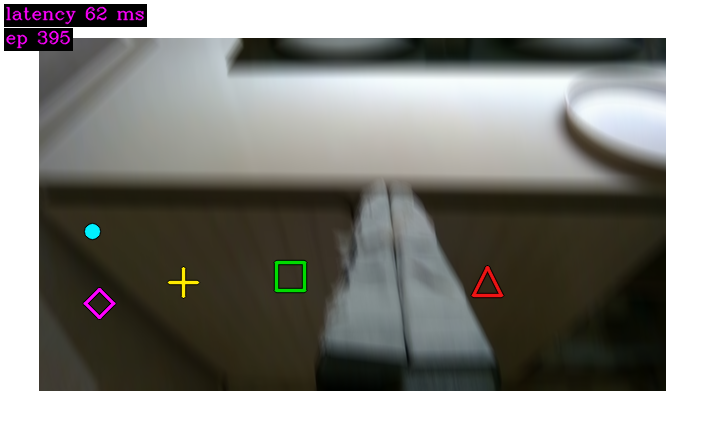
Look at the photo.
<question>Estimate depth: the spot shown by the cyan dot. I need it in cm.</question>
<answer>Approximately 48.9cm.</answer>
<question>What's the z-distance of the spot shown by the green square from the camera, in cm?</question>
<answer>Roughly 55.0cm.</answer>
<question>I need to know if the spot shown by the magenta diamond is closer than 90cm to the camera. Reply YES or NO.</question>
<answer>YES</answer>
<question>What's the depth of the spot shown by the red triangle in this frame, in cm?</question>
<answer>Roughly 53.2cm.</answer>
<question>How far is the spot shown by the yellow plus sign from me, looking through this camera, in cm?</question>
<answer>Looks like 58.4cm.</answer>
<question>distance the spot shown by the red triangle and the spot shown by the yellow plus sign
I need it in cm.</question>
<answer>Roughly 50.7cm in a straight line.</answer>
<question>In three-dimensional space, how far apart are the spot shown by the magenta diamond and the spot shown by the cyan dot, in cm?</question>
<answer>That's roughly 20.5cm.</answer>
